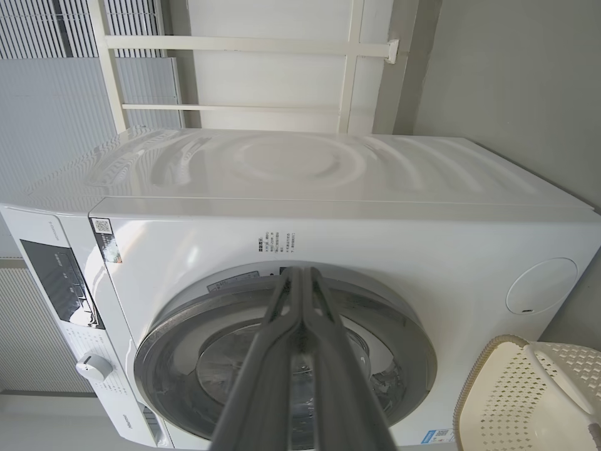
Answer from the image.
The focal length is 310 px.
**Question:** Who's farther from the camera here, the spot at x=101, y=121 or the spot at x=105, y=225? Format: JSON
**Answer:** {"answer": "spot at x=101, y=121"}

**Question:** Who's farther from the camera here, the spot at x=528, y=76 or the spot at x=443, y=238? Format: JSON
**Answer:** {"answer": "spot at x=528, y=76"}

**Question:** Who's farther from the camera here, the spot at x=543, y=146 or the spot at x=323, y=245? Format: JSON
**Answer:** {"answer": "spot at x=543, y=146"}

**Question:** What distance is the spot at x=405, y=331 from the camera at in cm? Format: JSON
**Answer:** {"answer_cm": 38.7}

